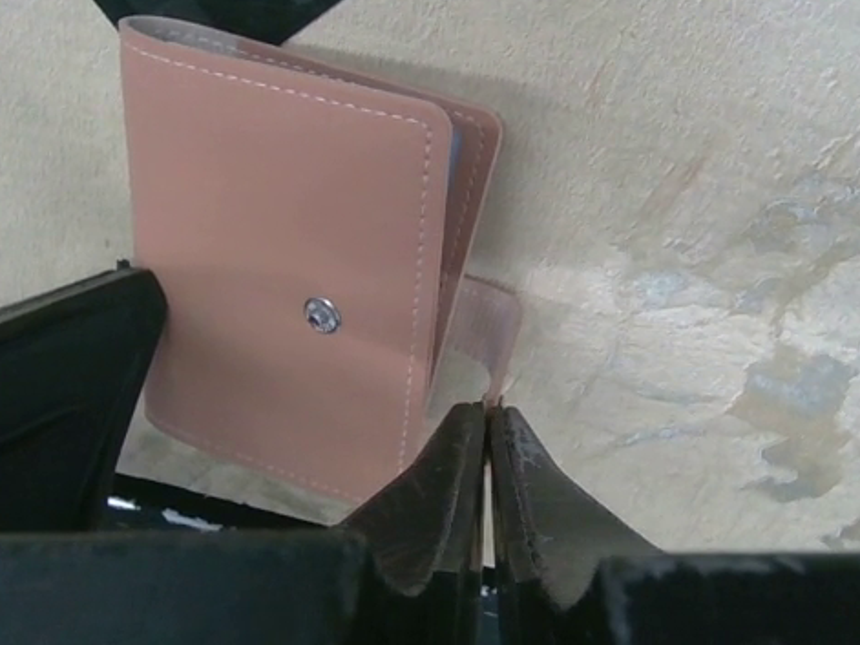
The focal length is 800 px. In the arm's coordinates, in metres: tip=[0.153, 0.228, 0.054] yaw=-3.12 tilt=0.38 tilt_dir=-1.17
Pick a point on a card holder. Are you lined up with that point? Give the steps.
Card holder: pixel (309, 169)
Spot straight below the gripper: (520, 310)
Error right in the picture: about -0.040 m
Error up in the picture: about 0.041 m
Picture right, in the arm's axes = (cos(yaw), sin(yaw)) = (cos(-3.12), sin(-3.12)) = (-1.000, -0.022)
Picture up, in the arm's axes = (-sin(yaw), cos(yaw)) = (0.022, -1.000)
Move = error right * picture right + error up * picture up = -0.040 * (-1.000, -0.022) + 0.041 * (0.022, -1.000) = (0.041, -0.040) m
New position = tip + move = (0.153, 0.228) + (0.041, -0.040) = (0.194, 0.188) m
Distance to move = sqrt(0.041^2 + (-0.040)^2) = 0.057 m
Lined up (within 0.02 m)? 0.057 >= 0.02, so no
